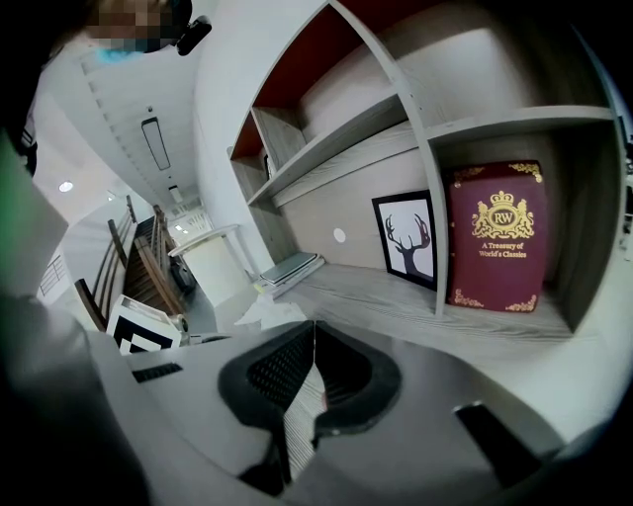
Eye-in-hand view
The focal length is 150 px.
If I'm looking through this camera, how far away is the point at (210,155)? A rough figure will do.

Roughly 120 cm.

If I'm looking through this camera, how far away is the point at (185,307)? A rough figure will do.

Roughly 204 cm.

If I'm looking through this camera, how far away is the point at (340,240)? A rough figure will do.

Roughly 47 cm.

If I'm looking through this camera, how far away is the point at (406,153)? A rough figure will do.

Roughly 23 cm.

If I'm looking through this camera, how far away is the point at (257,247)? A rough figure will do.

Roughly 123 cm.

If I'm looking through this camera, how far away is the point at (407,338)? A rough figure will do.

Roughly 19 cm.

